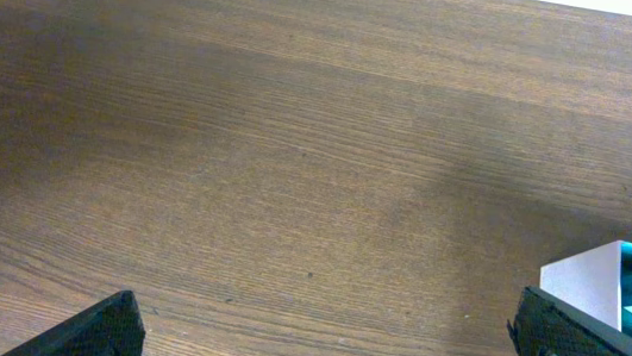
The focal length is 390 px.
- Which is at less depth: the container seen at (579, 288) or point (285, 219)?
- the container seen at (579, 288)
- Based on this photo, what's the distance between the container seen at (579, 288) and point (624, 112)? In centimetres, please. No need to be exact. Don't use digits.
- twenty-two centimetres
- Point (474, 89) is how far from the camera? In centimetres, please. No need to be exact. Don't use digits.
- thirty-nine centimetres
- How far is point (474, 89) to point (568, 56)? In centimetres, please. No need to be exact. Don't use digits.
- twelve centimetres
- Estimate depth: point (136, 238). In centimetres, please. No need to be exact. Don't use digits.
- thirty-three centimetres
